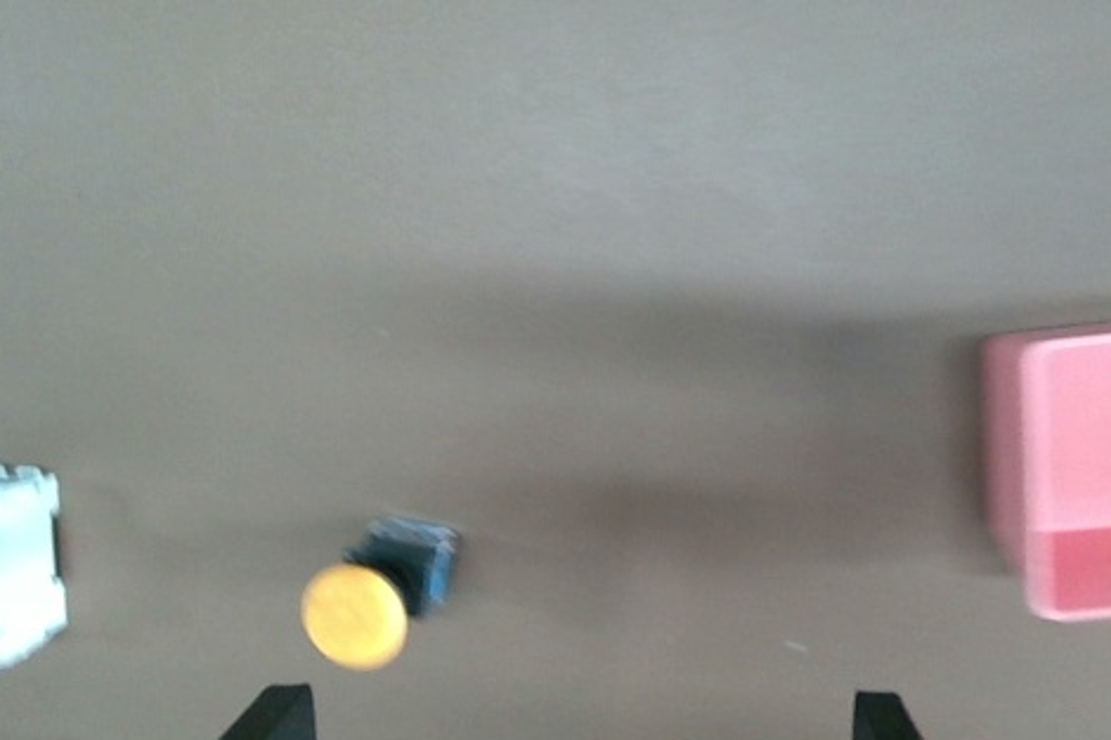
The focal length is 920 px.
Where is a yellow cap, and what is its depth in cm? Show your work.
Position in the image: (351, 604)
Opposite edges: (301, 608), (406, 626)
Span in pixels = √((406 - 301)² + (626 - 608)²) = 107 px
Actual span ≈ 4.1 cm
Depth = focal length · actual span / span in pixels = 920 · 4.1 / 107 = 35.3 cm
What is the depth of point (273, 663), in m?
0.44
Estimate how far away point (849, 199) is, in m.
0.39
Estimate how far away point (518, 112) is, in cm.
39.0
